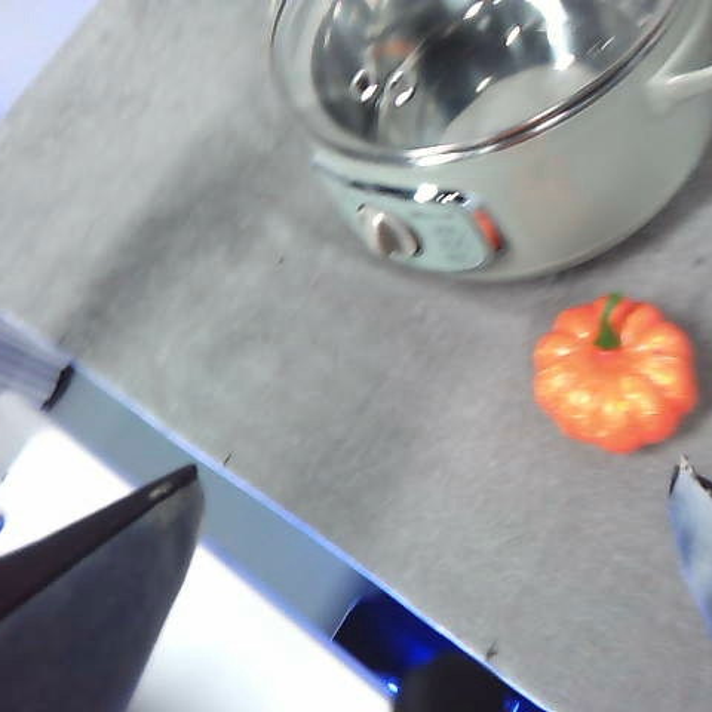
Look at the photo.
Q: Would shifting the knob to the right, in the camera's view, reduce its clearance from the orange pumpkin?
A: Yes.
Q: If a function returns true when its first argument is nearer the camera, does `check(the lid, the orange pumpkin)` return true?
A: No.
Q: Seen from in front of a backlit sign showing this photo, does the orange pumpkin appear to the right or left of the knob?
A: Right.
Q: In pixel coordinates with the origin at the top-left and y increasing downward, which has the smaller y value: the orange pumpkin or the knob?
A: The knob.
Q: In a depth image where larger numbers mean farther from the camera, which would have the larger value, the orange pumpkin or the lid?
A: The lid.
